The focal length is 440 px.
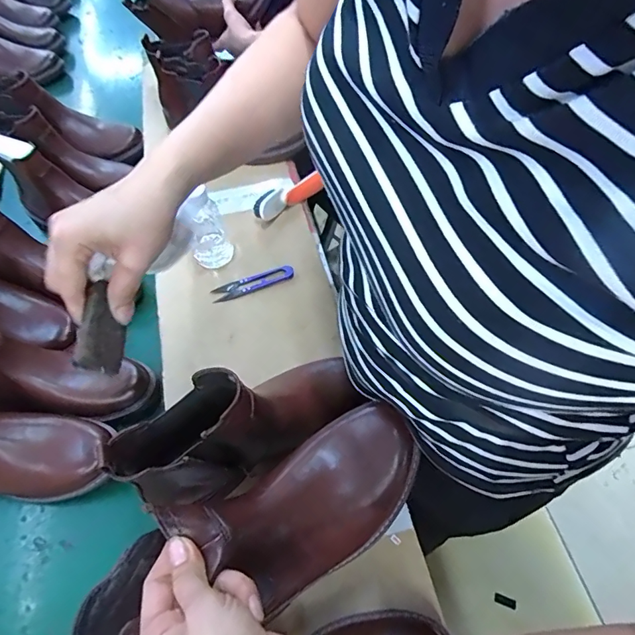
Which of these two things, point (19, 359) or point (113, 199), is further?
point (19, 359)

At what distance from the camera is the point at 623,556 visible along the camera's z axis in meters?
1.058

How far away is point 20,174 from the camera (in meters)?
0.634

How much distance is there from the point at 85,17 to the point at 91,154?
29.45 inches

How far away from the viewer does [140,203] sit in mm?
311

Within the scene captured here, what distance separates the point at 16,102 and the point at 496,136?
33.16 inches

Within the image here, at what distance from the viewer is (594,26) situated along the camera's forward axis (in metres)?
0.126

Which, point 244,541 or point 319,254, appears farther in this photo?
point 319,254

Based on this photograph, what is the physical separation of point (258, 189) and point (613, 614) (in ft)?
3.956

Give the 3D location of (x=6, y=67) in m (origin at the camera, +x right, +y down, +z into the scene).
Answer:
(-0.669, -0.539, 0.943)

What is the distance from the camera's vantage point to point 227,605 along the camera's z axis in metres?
0.254

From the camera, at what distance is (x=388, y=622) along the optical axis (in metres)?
0.388

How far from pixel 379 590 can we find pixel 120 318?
13.87 inches

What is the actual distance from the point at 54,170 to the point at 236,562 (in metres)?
0.633

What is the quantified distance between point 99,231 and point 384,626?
400 millimetres

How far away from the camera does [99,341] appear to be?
33.5cm

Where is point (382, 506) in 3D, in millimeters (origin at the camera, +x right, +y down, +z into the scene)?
(54, 159, 368)

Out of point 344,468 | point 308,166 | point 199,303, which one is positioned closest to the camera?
point 344,468

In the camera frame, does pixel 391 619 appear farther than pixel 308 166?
No

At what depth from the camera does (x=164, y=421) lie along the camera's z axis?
38.3 cm

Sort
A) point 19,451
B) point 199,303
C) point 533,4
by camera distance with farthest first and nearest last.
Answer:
point 199,303 → point 19,451 → point 533,4

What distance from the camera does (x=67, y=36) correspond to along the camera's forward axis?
1103 millimetres

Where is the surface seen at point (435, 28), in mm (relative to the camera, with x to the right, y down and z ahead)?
(47, -116, 176)
